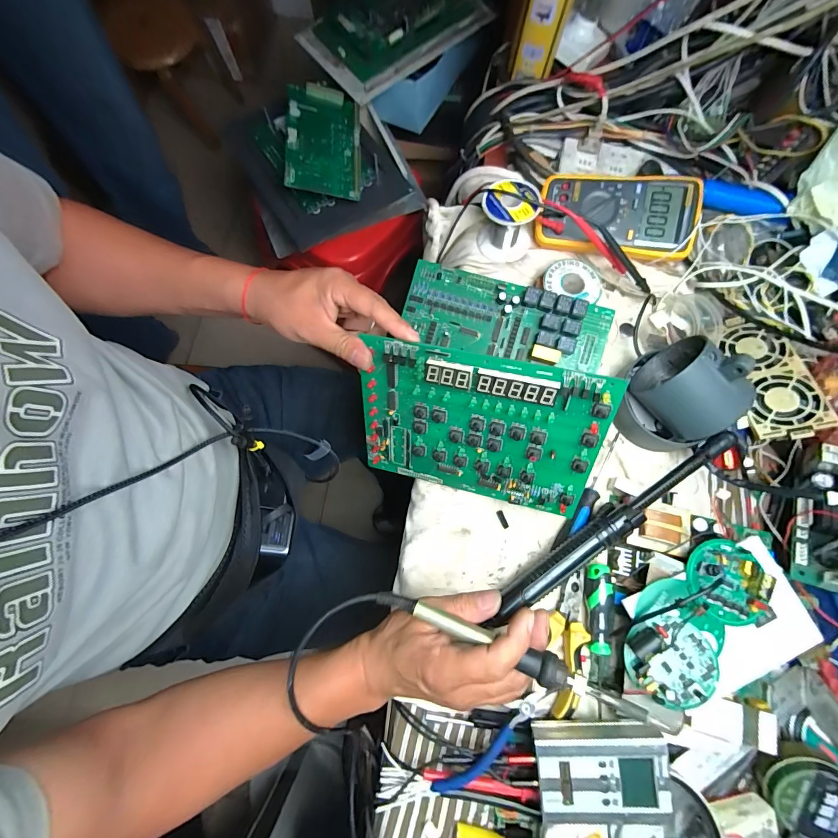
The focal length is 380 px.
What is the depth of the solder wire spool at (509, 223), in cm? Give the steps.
Opposite edges: (508, 178), (508, 262)
Real size across the view ≈ 9.9 cm
Size in pixels = 262 - 178 = 84 px
Depth = focal length * real size / size in pixels = 380 * 9.9 / 84 = 44.8 cm
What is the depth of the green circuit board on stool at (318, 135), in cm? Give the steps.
Opposite edges: (322, 85), (322, 195)
Real size across the view ≈ 18.3 cm
Size in pixels = 195 - 85 = 110 px
Depth = focal length * real size / size in pixels = 380 * 18.3 / 110 = 63.2 cm
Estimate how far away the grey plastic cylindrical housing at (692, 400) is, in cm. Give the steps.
Opposite edges: (622, 399), (755, 399)
Real size across the view ≈ 13.3 cm
Size in pixels = 755 - 622 = 133 px
Depth = focal length * real size / size in pixels = 380 * 13.3 / 133 = 38.0 cm
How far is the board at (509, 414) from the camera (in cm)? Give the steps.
Opposite edges: (360, 387), (608, 431)
Real size across the view ≈ 23.1 cm
Size in pixels = sqrt((608 - 360)^2 + (431 - 387)^2) = 252 px
Depth = focal length * real size / size in pixels = 380 * 23.1 / 252 = 34.8 cm
